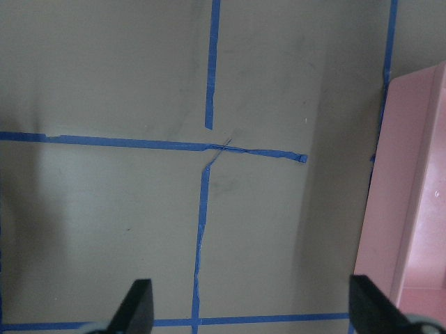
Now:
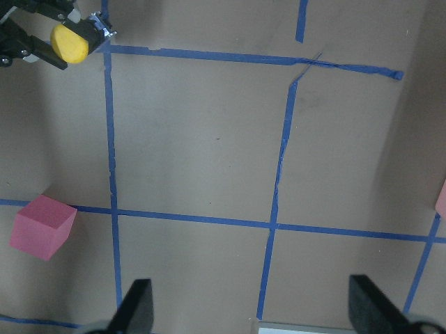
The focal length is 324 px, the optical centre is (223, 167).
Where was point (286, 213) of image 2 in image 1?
[208, 305]
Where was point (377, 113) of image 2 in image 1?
[288, 194]
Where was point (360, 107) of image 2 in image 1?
[272, 189]
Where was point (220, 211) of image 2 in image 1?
hidden
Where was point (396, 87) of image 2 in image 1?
[303, 169]
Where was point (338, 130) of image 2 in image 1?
[254, 213]
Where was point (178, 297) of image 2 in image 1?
out of view
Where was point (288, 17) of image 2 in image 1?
[196, 106]
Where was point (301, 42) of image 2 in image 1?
[210, 129]
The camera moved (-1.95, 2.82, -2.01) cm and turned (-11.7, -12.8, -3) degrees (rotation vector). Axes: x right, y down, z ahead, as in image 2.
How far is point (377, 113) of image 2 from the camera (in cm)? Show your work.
Match in image 1: (288, 194)
Lens distortion: small
Without the rotation = (288, 194) rotated by (11.7, 12.8, 3) degrees = (369, 133)
Disparity in y = 133 - 113 = 20 px
Pixels from centre = 133 - 167 = -34 px
Depth = (focal length × move down - pixels from centre × move ahead) / disparity = (324 × 2.82 - (-34) × (-2.01)) / 20 = (913.68 - 68.34) / 20 = 845.34 / 20 = 42.3 cm
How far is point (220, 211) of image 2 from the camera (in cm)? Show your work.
Match in image 1: hidden, so can't triangulate
Estimated depth ≈ 48.5 cm
